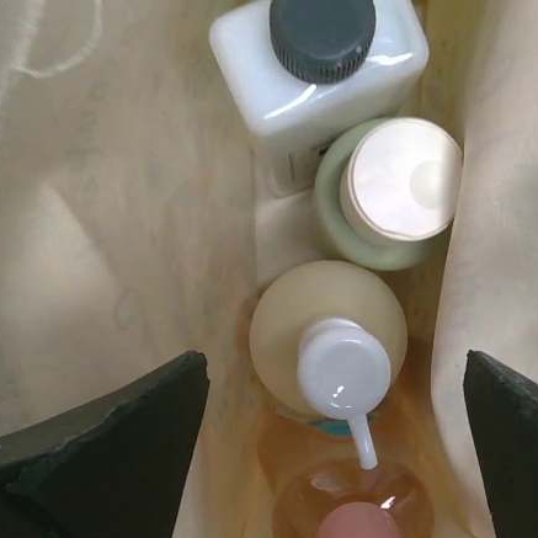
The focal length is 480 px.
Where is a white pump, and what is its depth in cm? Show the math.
Position in the image: (339, 367)
Endpoints: (299, 385), (382, 398)
Size in the image = sqrt((382 - 299)**2 + (398 - 385)**2) = 84 px
Real size ~ 2.7 cm
Distance from the camera = focal length * real size / size in the image = 480 * 2.7 / 84 = 15.4 cm
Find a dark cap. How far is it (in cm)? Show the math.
Position in the image: (321, 35)
Endpoints: (271, 42), (371, 42)
Size in the image = 371 - 271 = 100 px
Real size ~ 3.3 cm
Distance from the camera = focal length * real size / size in the image = 480 * 3.3 / 100 = 15.8 cm
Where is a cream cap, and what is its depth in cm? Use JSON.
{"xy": [404, 179], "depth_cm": 18.3}
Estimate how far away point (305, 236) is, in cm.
33.5
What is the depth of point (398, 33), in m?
0.171
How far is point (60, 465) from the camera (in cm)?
7.2
